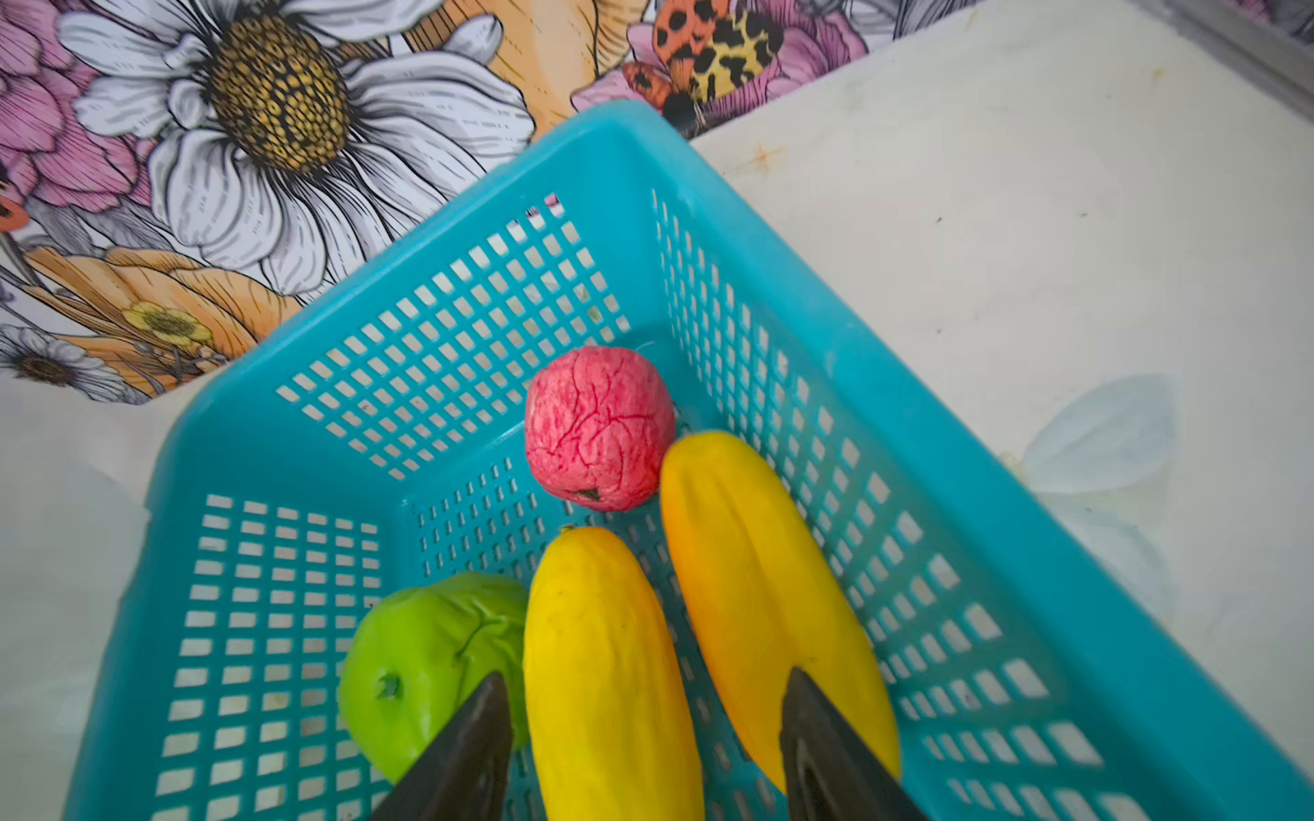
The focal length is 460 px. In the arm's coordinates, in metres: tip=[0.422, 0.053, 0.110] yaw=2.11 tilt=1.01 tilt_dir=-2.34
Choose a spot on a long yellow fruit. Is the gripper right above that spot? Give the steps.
Long yellow fruit: pixel (773, 620)
Going straight down, the gripper lands at: (715, 693)
Gap right in the picture ≈ 0.021 m
Gap up in the picture ≈ 0.019 m
Picture right, in the arm's axes = (cos(yaw), sin(yaw)) = (cos(2.11), sin(2.11)) = (-0.513, 0.858)
Picture up, in the arm's axes = (-sin(yaw), cos(yaw)) = (-0.858, -0.513)
Move = gap right × picture right + gap up × picture up = 0.021 × (-0.513, 0.858) + 0.019 × (-0.858, -0.513) = (-0.027, 0.008) m
Goal = tip + move = (0.422, 0.053) + (-0.027, 0.008) = (0.395, 0.061) m
Length of the move = √((-0.027)² + 0.008²) = 0.028 m
Lined up (within 0.02 m)? 0.028 ≥ 0.02, so no
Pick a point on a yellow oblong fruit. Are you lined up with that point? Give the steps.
Yellow oblong fruit: pixel (618, 765)
Going straight down, the gripper lands at: (715, 693)
Gap right in the picture ≈ -0.026 m
Gap up in the picture ≈ -0.017 m
Picture right, in the arm's axes = (cos(yaw), sin(yaw)) = (cos(2.11), sin(2.11)) = (-0.513, 0.858)
Picture up, in the arm's axes = (-sin(yaw), cos(yaw)) = (-0.858, -0.513)
Move = gap right × picture right + gap up × picture up = -0.026 × (-0.513, 0.858) + (-0.017) × (-0.858, -0.513) = (0.028, -0.014) m
Goal = tip + move = (0.422, 0.053) + (0.028, -0.014) = (0.450, 0.039) m
Length of the move = √(0.028² + (-0.014)²) = 0.031 m
Lined up (within 0.02 m)? 0.031 ≥ 0.02, so no
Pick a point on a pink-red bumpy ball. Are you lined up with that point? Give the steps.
Pink-red bumpy ball: pixel (599, 412)
Going straight down, the gripper lands at: (715, 693)
Gap right in the picture ≈ -0.038 m
Gap up in the picture ≈ 0.094 m
Picture right, in the arm's axes = (cos(yaw), sin(yaw)) = (cos(2.11), sin(2.11)) = (-0.513, 0.858)
Picture up, in the arm's axes = (-sin(yaw), cos(yaw)) = (-0.858, -0.513)
Move = gap right × picture right + gap up × picture up = -0.038 × (-0.513, 0.858) + 0.094 × (-0.858, -0.513) = (-0.061, -0.081) m
Goal = tip + move = (0.422, 0.053) + (-0.061, -0.081) = (0.361, -0.028) m
Length of the move = √((-0.061)² + (-0.081)²) = 0.101 m
Lined up (within 0.02 m)? 0.101 ≥ 0.02, so no
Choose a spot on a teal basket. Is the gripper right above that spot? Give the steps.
Teal basket: pixel (344, 483)
Going straight down, the gripper lands at: (715, 693)
Gap right in the picture ≈ -0.212 m
Gap up in the picture ≈ 0.097 m
Picture right, in the arm's axes = (cos(yaw), sin(yaw)) = (cos(2.11), sin(2.11)) = (-0.513, 0.858)
Picture up, in the arm's axes = (-sin(yaw), cos(yaw)) = (-0.858, -0.513)
Move = gap right × picture right + gap up × picture up = -0.212 × (-0.513, 0.858) + 0.097 × (-0.858, -0.513) = (0.026, -0.232) m
Goal = tip + move = (0.422, 0.053) + (0.026, -0.232) = (0.448, -0.179) m
Length of the move = √(0.026² + (-0.232)²) = 0.233 m
Lined up (within 0.02 m)? 0.233 ≥ 0.02, so no
